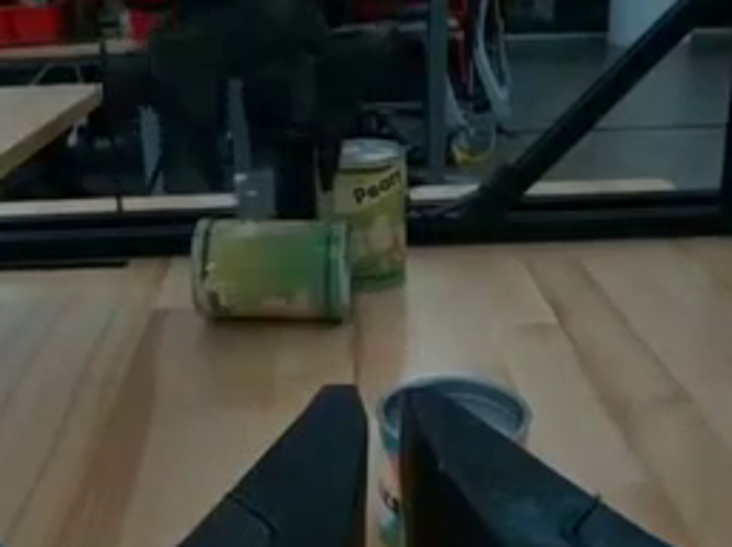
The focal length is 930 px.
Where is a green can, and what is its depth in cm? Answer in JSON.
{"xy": [272, 266], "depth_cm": 61.2}
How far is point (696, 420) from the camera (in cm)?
48.9
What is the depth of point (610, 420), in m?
0.493
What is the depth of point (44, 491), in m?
0.450
